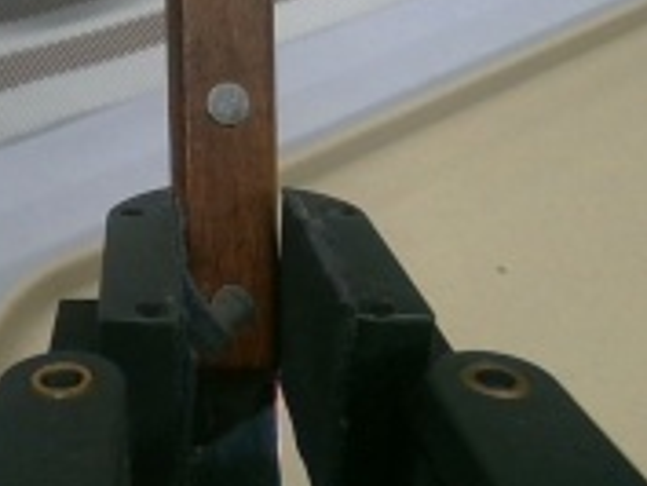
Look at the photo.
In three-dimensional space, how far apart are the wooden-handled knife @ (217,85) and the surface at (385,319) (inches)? 1.7 inches
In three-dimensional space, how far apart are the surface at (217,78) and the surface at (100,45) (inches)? 5.4 inches
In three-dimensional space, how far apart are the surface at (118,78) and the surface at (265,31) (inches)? 5.1 inches
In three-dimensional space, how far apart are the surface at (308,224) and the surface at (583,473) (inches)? 1.6 inches
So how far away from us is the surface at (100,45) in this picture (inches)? 8.8 inches
